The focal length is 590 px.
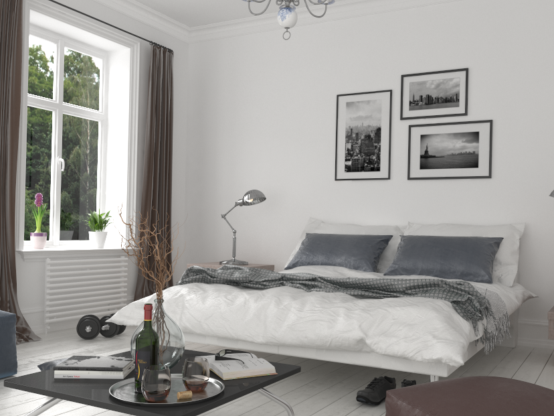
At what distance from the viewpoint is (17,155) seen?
15.6 feet

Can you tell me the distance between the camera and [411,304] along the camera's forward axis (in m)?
2.99

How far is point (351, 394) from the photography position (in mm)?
3182

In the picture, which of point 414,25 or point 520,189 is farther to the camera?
point 414,25

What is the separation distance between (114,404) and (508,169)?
3.90 m

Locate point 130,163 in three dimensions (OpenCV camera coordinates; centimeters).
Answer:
(-142, -43, 584)

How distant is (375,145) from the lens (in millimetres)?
5413

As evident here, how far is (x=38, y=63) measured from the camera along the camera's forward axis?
5.35 meters

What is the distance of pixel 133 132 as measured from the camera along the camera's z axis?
5.86 m

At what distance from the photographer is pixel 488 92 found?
493 centimetres

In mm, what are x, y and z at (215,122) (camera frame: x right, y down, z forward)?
(-652, -898, 6349)

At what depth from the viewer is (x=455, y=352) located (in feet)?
8.48

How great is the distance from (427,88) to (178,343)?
3684 millimetres

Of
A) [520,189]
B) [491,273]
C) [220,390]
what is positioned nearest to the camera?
[220,390]

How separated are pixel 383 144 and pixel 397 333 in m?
2.83

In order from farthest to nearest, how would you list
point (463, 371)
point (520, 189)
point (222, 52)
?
point (222, 52) → point (520, 189) → point (463, 371)

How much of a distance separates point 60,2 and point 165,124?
4.79 ft

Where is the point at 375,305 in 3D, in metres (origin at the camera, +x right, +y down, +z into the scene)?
(0.51, 0.51, 3.07)

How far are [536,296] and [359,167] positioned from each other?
6.26 feet

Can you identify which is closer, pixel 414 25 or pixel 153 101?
pixel 414 25

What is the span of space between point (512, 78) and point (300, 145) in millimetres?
2020

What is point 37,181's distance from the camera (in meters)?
5.34

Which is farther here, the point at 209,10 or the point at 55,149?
the point at 209,10
